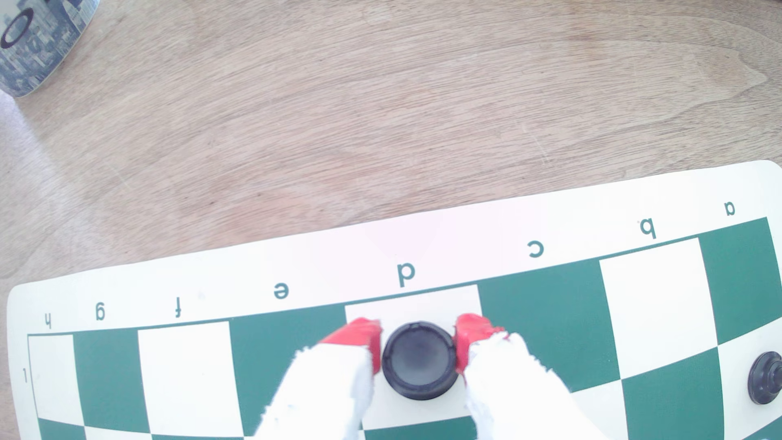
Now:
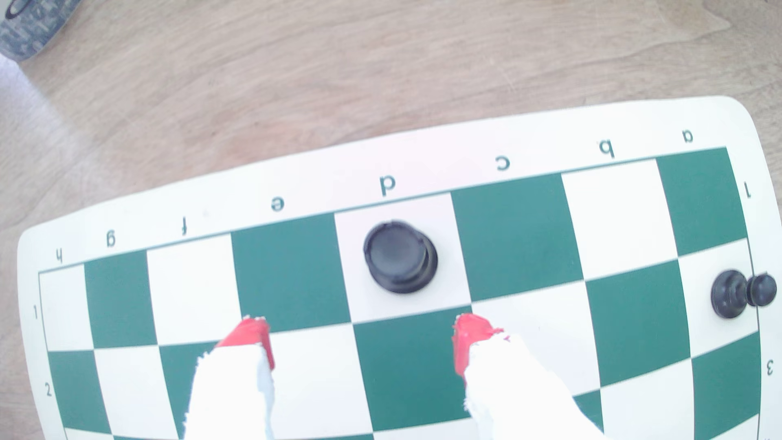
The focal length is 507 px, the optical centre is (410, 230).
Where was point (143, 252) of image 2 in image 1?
[134, 331]
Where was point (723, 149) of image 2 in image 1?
[764, 220]
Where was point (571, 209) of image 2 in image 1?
[609, 299]
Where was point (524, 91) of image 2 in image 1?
[560, 165]
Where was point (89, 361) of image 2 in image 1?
[80, 435]
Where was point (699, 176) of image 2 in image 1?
[741, 252]
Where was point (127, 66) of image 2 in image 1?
[120, 117]
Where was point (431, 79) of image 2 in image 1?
[456, 149]
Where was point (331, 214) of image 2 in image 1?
[342, 306]
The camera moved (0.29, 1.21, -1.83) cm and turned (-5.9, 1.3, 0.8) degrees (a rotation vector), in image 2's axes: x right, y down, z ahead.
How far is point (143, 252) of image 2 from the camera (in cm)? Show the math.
Same point in image 1: (134, 331)
Lens distortion: too large to triangulate
Depth ~ 16.4 cm
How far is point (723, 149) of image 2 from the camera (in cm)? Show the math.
Same point in image 1: (764, 220)
Lens distortion: too large to triangulate
Depth ~ 15.6 cm
